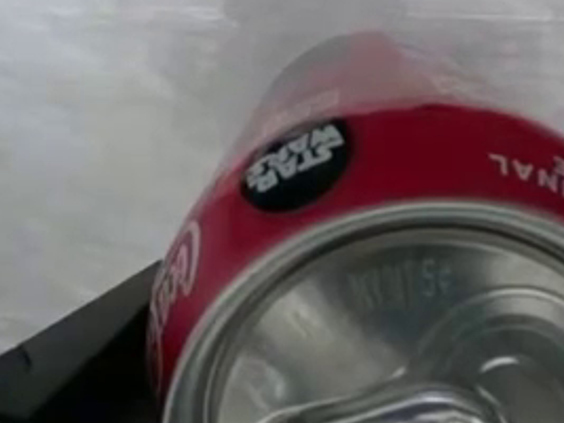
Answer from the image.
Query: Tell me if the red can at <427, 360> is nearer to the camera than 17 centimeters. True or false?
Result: True
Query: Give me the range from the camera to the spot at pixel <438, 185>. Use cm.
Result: Approximately 6.6 centimeters
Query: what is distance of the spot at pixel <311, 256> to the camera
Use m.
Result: Approximately 0.068 meters
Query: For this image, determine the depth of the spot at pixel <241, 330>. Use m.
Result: Approximately 0.071 meters
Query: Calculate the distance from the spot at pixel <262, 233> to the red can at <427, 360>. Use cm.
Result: Approximately 2.1 centimeters
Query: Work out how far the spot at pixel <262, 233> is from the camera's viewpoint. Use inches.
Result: Approximately 2.7 inches
